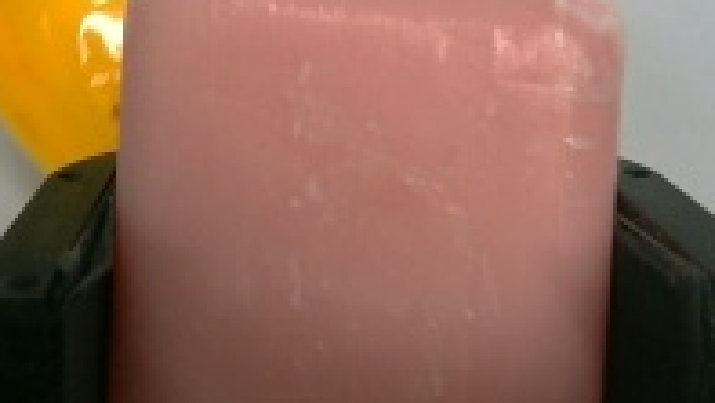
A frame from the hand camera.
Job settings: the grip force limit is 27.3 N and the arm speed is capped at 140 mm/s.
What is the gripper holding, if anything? A pink, soap-like block
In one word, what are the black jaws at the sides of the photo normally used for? Gripping
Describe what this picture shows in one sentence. A close-up of a scuffed pink block, resembling a bar of soap, between two black gripper jaws, with a shiny yellow-orange object at the upper left against a pale grey background.
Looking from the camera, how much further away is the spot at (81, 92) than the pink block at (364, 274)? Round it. 0.09 meters.
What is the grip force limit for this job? 27.3 N
